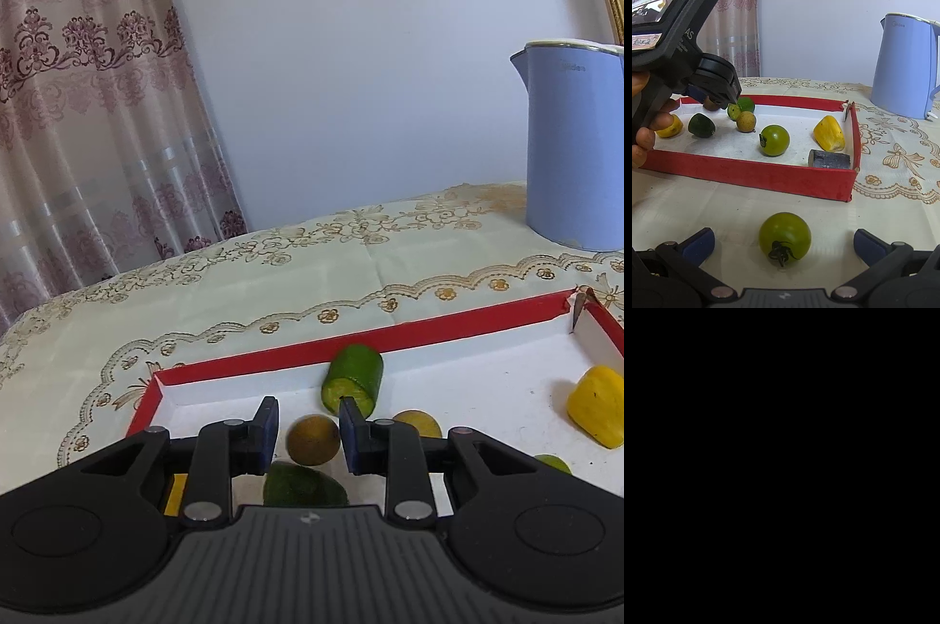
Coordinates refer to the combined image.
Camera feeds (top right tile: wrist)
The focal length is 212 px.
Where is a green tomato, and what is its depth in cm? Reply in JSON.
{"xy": [785, 235], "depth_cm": 12.8}
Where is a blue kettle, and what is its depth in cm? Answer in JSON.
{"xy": [910, 68], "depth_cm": 33.3}
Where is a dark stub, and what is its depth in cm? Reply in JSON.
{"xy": [829, 159], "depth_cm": 17.7}
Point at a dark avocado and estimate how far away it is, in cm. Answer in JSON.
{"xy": [702, 125], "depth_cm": 26.4}
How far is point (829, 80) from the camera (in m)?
1.12
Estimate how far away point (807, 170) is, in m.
0.17
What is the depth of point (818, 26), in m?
0.95
